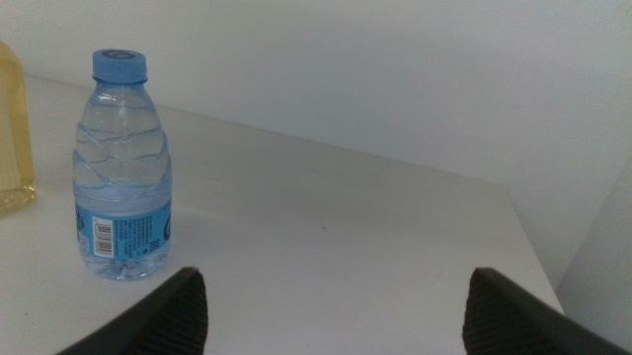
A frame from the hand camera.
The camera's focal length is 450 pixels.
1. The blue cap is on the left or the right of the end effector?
It's left for the blue cap.
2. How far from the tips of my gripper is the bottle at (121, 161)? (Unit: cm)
Approximately 23.3 cm.
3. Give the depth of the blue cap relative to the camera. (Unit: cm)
About 28.2 cm.
